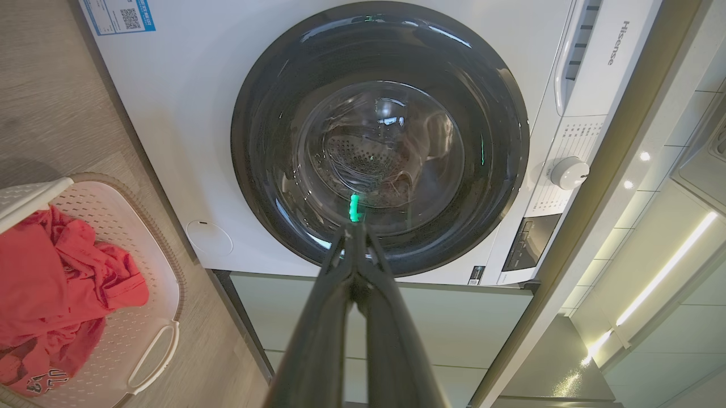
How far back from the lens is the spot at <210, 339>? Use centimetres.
80.2 cm
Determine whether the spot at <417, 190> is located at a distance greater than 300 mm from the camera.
yes
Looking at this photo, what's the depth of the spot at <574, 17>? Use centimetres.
32.5 cm
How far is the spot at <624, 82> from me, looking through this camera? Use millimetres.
359 mm
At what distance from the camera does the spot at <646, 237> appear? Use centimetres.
100.2 cm
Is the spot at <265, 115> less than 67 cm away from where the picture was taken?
yes
